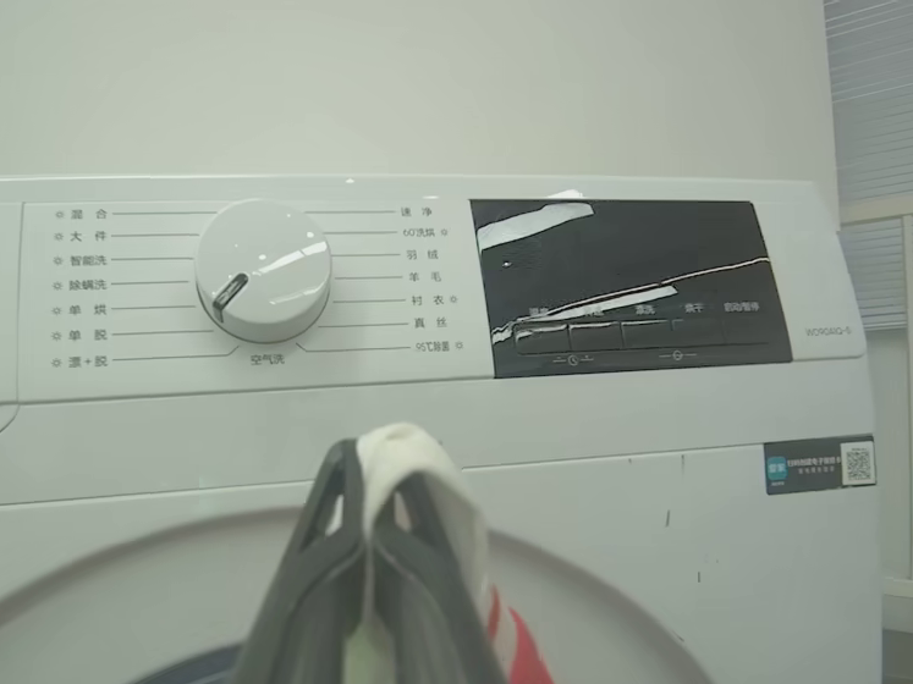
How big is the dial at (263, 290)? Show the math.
Real size: about 5.8 cm
Endpoints: (263, 199), (263, 342)
Size in pixels = 342 - 199 = 143 px
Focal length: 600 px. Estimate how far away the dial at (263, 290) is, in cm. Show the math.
Depth = focal length * real size / size in pixels = 600 * 5.8 / 143 = 24.3 cm
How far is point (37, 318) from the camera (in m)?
0.24
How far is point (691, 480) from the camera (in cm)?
28.0
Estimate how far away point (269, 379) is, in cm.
25.1
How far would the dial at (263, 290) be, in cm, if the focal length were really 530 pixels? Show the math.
Depth = focal length * real size / size in pixels = 530 * 5.8 / 143 = 21.5 cm
